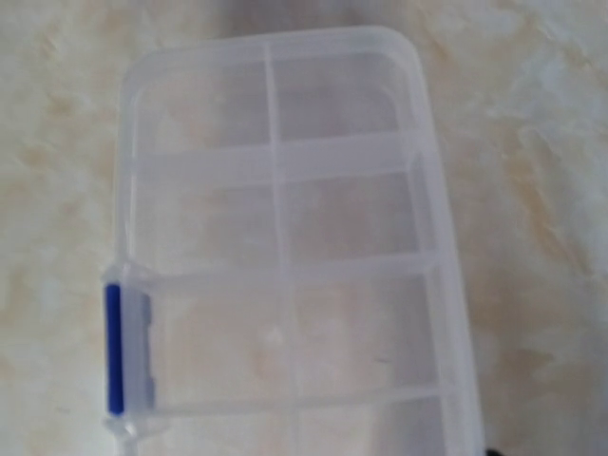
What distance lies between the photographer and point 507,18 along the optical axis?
24.5cm

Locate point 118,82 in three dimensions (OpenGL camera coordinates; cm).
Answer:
(-10.8, 8.7, -27.2)

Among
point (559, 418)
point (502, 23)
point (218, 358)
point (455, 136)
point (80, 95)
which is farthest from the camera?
point (80, 95)

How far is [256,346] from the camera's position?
19.0cm

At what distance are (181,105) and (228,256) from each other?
95 millimetres

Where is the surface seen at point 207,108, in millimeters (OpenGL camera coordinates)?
(-48, 63, -248)

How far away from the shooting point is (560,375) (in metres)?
0.164

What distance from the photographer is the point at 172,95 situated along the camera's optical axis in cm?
25.6

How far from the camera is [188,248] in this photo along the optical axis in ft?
0.703

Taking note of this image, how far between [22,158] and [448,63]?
0.245 metres

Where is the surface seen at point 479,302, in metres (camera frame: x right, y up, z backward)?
(0.070, -0.029, -0.182)

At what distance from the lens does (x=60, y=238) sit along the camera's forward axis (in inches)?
9.03

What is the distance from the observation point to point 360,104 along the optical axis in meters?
0.235

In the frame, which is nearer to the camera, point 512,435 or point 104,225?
point 512,435

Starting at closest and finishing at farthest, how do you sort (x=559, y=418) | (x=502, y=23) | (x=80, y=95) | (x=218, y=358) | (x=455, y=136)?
(x=559, y=418) → (x=218, y=358) → (x=455, y=136) → (x=502, y=23) → (x=80, y=95)

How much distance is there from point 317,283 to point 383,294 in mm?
27

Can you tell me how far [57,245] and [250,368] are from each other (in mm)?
120

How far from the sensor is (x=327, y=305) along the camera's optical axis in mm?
192

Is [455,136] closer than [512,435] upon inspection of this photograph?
No

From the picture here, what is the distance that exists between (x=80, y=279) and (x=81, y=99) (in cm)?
11.9

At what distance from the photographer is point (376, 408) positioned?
17.1 centimetres

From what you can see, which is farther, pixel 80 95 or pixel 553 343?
pixel 80 95

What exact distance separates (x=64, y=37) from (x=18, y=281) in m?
0.181
